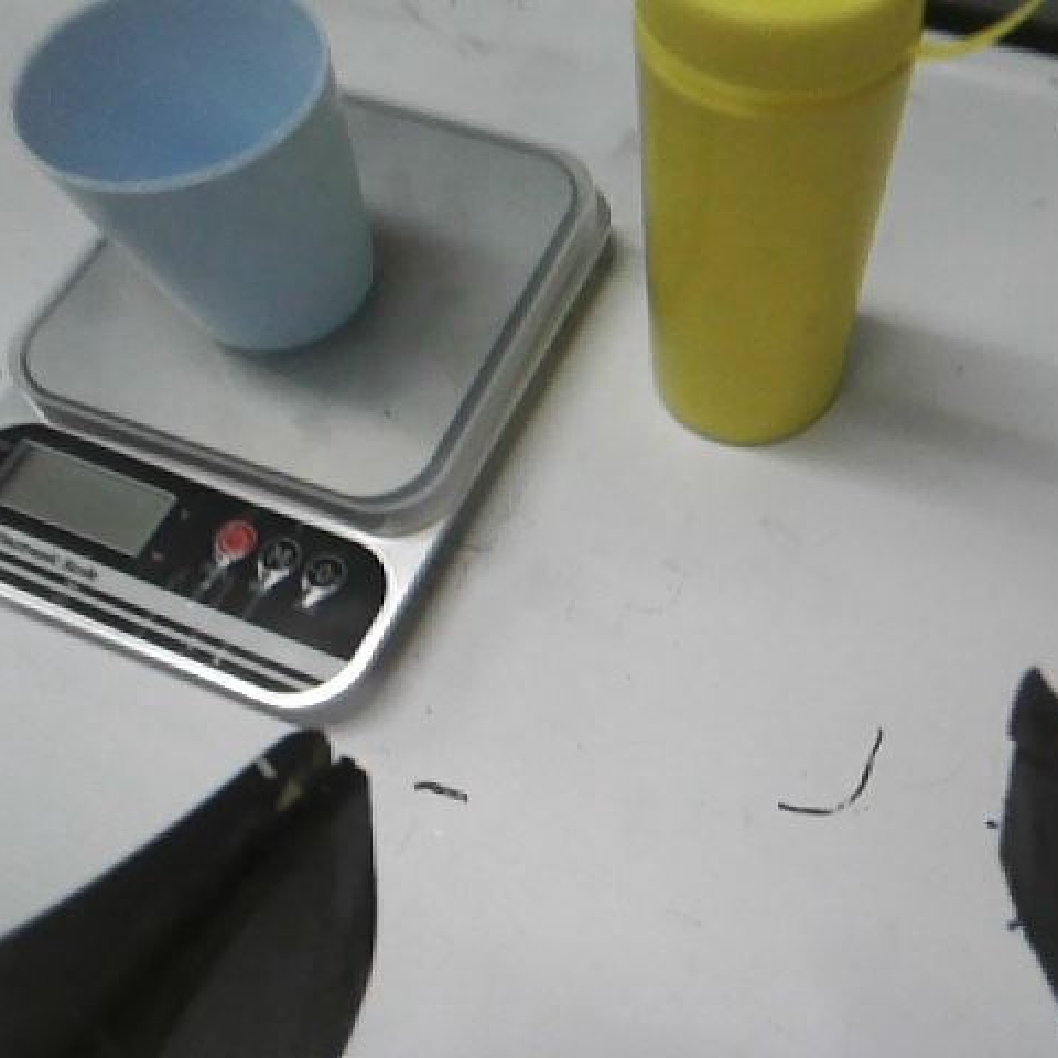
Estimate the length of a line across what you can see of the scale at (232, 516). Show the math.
Actual size ≈ 14.6 cm
Edge pixels: (77, 265), (474, 481)
Size in pixels = sqrt((474 - 77)^2 + (481 - 265)^2) = 452 px
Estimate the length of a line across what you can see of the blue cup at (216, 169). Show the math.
Actual size ≈ 6.5 cm
Edge pixels: (77, 202), (347, 139)
Size in pixels = sqrt((347 - 77)^2 + (202 - 139)^2) = 277 px
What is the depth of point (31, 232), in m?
0.398
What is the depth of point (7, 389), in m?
0.365
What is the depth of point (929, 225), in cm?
39.3
